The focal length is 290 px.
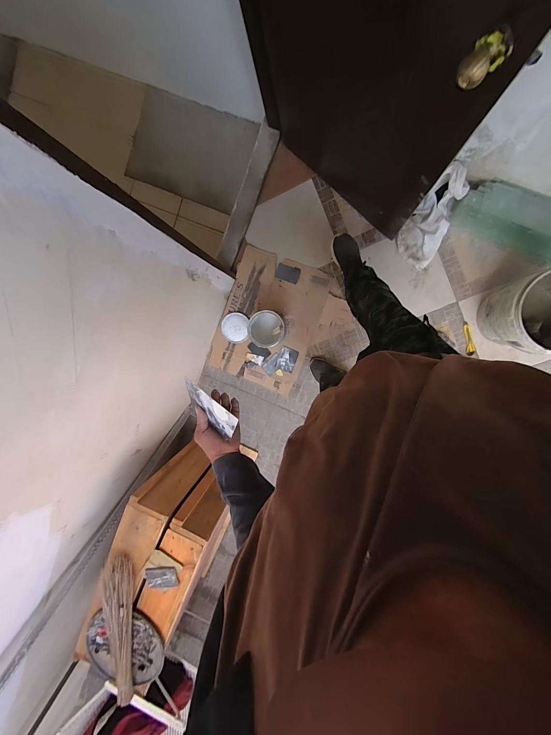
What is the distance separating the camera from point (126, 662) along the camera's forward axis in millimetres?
1054

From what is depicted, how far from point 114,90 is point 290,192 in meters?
1.414

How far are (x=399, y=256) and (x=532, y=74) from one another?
671 mm

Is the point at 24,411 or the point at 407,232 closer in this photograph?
the point at 24,411

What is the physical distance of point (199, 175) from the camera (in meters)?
1.756

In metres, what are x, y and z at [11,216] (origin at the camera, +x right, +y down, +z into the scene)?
(-0.410, -0.234, 0.447)

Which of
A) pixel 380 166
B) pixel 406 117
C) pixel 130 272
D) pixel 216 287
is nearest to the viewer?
pixel 130 272

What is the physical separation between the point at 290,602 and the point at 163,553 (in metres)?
1.038

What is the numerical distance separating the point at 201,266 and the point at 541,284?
4.616ft

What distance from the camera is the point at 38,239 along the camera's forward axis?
1.637ft

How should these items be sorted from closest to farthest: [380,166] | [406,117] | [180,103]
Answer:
[406,117] → [380,166] → [180,103]

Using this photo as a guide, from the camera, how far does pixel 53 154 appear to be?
0.464 meters

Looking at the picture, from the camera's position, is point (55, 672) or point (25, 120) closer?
point (25, 120)

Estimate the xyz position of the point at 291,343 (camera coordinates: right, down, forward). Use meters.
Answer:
(0.084, -0.125, 1.531)

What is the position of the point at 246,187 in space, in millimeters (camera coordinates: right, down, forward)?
(-150, -940, 1508)

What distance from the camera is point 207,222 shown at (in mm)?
1705

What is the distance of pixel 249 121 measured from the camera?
1.638 meters

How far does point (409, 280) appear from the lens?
1.433 m

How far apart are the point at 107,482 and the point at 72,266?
88.9cm

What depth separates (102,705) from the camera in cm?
136.2

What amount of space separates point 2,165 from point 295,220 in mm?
1282

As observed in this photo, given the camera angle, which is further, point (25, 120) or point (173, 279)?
point (173, 279)

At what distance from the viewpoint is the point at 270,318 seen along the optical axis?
4.871 feet
